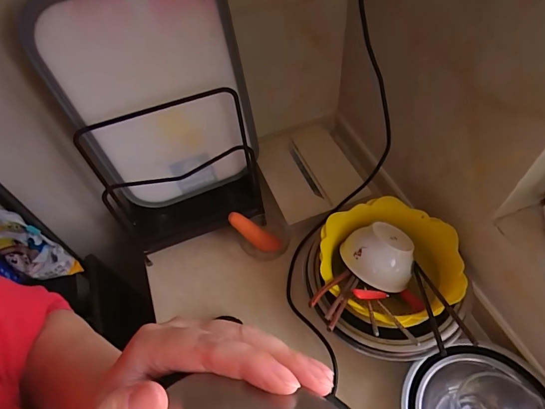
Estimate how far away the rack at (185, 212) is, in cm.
63.4
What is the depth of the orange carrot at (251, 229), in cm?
71.0
